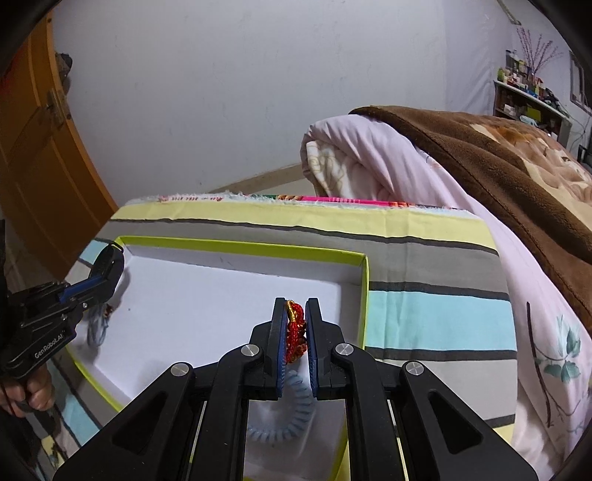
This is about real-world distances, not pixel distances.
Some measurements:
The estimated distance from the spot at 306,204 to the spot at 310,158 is 28.9 centimetres.
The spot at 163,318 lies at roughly 17.0 centimetres from the camera.
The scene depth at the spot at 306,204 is 24.0 centimetres.
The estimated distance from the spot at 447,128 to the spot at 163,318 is 55.4 centimetres.
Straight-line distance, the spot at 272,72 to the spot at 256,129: 30.6 centimetres.
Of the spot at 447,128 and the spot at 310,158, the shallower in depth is the spot at 447,128.
